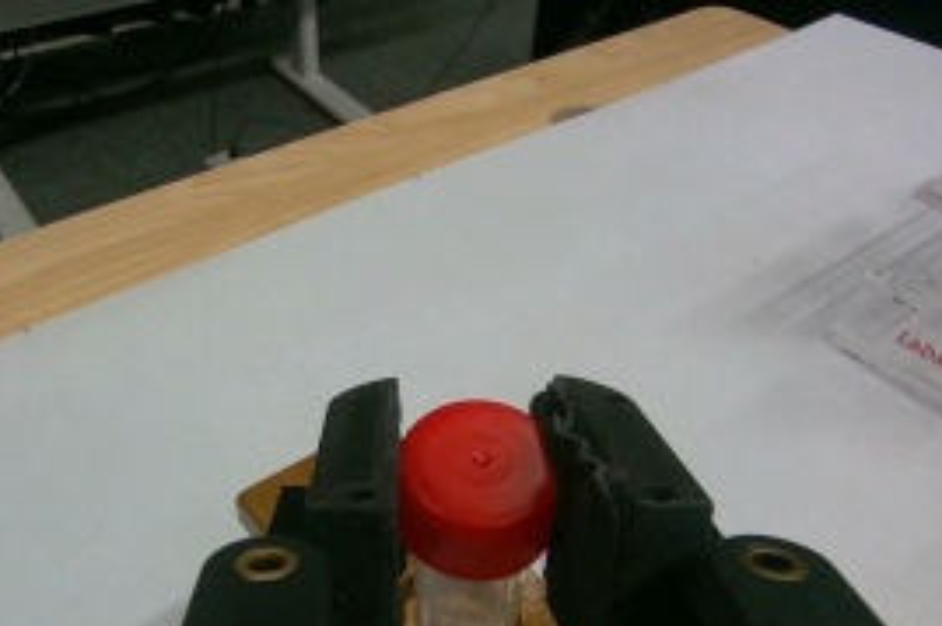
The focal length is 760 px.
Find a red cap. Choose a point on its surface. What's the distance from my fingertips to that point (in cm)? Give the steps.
Where the fingertips would meet: at (467, 471), depth ≈ 11.4 cm
Red cap: at (478, 505), depth ≈ 8.1 cm
Ahead = object depth - fingertip depth = 8.1 - 11.4 = -3.3 cm
Right of the fingertips ≈ -0.2 cm
Down from the fingertips ≈ 0.2 cm
Total distance = √(ahead² + right² + down²) = √((-3.3)² + (-0.2)² + 0.2²) = 3.3 cm
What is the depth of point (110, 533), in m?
0.240
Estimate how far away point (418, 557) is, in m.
0.088
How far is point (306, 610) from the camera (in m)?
0.064
